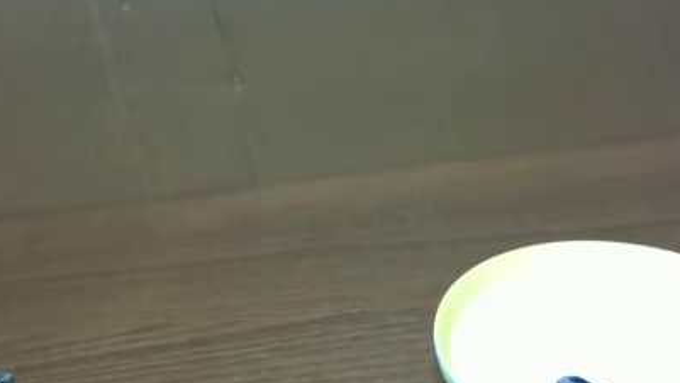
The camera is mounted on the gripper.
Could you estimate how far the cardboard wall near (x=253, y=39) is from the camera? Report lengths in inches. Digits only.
23.3
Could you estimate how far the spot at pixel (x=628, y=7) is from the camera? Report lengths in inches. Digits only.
22.1
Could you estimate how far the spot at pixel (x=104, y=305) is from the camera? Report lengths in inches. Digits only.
18.5
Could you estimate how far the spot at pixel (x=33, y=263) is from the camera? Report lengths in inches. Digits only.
22.1
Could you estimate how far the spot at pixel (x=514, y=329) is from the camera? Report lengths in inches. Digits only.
14.1
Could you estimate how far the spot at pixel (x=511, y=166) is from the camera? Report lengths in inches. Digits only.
23.4
